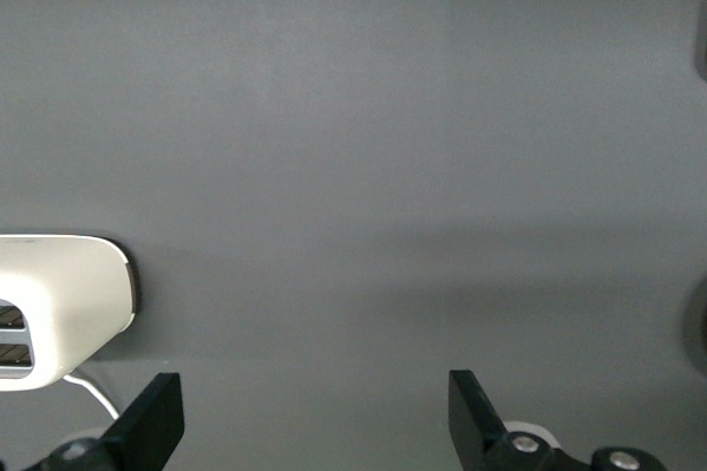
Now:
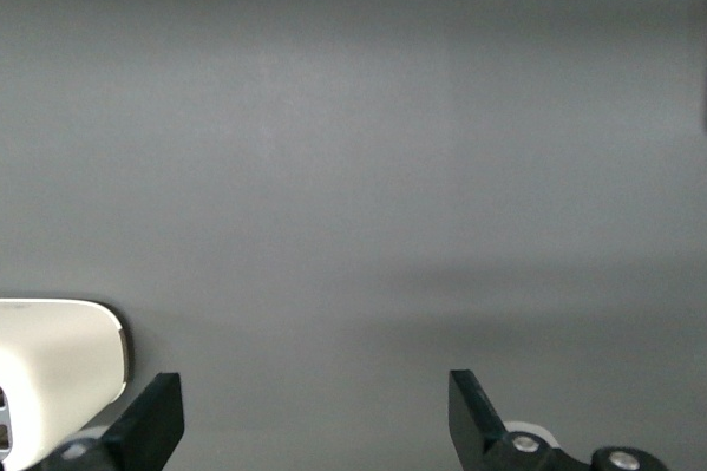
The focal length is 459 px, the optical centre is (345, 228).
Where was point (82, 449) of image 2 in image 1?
on the gripper
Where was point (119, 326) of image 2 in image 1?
[126, 260]
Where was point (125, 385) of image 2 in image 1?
[134, 316]
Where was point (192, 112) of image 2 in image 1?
[190, 49]
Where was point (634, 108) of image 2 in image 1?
[626, 44]
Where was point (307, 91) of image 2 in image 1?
[303, 27]
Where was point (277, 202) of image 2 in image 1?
[275, 139]
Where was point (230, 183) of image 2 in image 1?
[229, 120]
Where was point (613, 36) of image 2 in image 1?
out of view
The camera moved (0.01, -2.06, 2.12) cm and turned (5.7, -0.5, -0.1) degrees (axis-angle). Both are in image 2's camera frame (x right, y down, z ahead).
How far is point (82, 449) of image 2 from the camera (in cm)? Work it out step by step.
Match in image 1: it moves with the camera, so can't triangulate
Depth ≈ 10.8 cm
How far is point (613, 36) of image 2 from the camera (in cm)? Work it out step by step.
Match in image 1: out of view, so can't triangulate
Depth ≈ 48.0 cm
